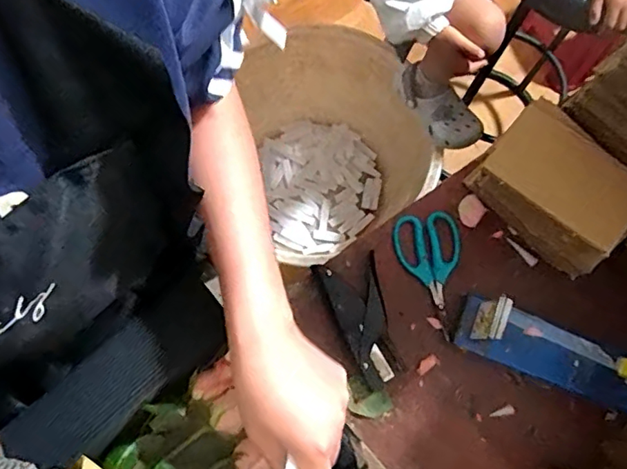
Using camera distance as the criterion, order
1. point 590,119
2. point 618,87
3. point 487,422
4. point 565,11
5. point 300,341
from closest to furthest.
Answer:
point 300,341
point 618,87
point 590,119
point 487,422
point 565,11

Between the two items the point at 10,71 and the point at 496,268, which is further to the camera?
the point at 496,268

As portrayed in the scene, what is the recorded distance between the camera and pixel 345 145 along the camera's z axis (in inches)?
59.96

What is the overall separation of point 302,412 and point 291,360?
0.125 feet

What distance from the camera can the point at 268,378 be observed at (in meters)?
0.385

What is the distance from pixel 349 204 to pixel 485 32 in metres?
0.738

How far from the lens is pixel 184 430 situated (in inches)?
18.63

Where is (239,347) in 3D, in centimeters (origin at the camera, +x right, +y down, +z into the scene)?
(-5.4, 8.3, 39.2)

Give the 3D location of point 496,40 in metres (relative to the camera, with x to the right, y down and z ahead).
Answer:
(0.282, -0.299, 0.824)

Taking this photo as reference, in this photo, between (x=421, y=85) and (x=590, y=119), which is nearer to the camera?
(x=590, y=119)

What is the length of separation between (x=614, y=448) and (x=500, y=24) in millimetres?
605

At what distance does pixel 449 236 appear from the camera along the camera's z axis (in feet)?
2.069

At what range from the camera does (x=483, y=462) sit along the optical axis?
0.584m

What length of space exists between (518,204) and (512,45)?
1191 mm

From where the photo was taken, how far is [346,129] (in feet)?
5.010

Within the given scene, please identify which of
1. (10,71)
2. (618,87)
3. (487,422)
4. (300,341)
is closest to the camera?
(10,71)

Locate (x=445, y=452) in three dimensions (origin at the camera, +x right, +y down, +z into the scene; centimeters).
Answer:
(14.4, 23.9, 58.8)

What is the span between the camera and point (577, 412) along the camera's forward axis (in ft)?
1.965

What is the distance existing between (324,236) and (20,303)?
123.0cm

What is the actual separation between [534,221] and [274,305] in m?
0.300

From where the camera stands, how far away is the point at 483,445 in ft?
1.931

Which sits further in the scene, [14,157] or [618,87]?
[618,87]

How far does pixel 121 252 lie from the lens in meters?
0.336
